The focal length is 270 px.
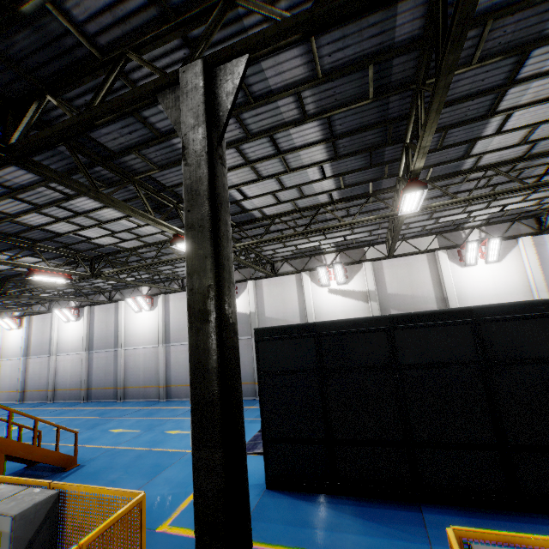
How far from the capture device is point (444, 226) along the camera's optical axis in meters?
15.4

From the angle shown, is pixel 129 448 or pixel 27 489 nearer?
pixel 27 489

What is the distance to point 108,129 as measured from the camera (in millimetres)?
6160

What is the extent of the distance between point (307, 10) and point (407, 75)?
3254mm

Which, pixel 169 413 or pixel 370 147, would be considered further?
pixel 169 413

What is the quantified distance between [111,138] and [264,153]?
374 cm

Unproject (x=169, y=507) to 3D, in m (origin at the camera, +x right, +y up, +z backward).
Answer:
(-2.85, -6.32, -7.45)

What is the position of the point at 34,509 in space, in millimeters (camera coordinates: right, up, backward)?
(-3627, -3549, -4152)

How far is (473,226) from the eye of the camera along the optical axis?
15.8 m

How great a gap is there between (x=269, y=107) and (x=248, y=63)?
2519 mm

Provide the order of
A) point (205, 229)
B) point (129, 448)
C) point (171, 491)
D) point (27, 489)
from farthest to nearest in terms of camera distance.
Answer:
point (129, 448), point (171, 491), point (27, 489), point (205, 229)

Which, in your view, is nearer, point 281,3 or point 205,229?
point 205,229

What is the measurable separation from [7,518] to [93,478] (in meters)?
7.06

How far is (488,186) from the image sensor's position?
10805mm

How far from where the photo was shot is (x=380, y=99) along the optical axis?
19.6 ft

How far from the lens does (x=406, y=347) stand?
7.30 metres

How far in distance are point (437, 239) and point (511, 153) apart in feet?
26.6

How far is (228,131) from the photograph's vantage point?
21.6ft

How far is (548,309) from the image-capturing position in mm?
6418

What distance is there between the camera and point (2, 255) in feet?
43.4

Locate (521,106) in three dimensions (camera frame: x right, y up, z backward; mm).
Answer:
(5991, 4074, -6668)

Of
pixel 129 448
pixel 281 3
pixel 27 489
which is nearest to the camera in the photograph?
pixel 281 3

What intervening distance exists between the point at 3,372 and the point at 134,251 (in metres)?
25.5
